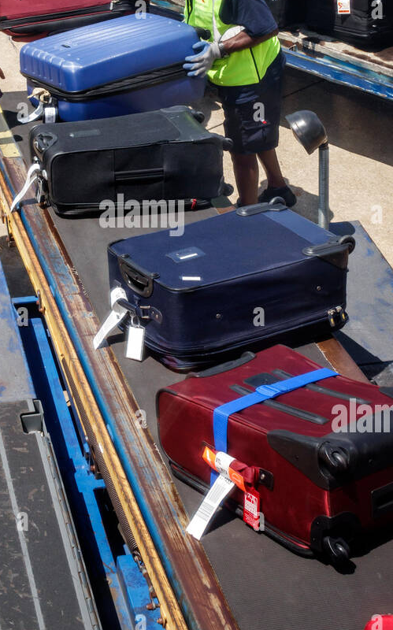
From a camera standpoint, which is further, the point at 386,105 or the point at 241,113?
the point at 386,105

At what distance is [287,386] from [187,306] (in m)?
0.49

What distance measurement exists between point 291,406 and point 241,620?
0.58 meters

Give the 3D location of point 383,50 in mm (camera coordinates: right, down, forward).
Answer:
(1164, -1646, 6670)

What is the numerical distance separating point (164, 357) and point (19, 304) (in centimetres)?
146

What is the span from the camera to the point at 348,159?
6.98 meters

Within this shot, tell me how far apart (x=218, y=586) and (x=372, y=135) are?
16.2 feet

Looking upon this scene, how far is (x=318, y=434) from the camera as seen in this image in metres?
2.80

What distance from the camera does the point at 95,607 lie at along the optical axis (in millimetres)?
3098

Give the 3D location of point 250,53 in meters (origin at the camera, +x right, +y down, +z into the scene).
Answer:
(0.26, -1.28, 5.24)

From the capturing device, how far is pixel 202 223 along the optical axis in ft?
12.8

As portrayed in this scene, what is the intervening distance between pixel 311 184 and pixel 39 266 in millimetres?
2715

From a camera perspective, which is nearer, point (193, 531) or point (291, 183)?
point (193, 531)

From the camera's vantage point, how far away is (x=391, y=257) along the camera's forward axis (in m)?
6.03

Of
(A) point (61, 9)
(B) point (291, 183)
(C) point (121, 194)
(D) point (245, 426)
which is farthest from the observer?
(B) point (291, 183)

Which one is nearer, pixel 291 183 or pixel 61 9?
pixel 61 9

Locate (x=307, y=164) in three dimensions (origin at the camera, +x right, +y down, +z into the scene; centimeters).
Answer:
(71, -96, 686)

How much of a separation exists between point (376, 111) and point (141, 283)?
4464mm

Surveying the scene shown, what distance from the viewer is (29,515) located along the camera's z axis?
322cm

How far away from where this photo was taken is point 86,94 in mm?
4717

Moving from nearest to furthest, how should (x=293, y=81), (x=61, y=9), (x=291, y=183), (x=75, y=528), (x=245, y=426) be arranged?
(x=245, y=426)
(x=75, y=528)
(x=61, y=9)
(x=291, y=183)
(x=293, y=81)

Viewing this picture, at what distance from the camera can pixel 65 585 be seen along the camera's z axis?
3.06 metres

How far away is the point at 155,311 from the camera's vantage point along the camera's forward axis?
3.55 m
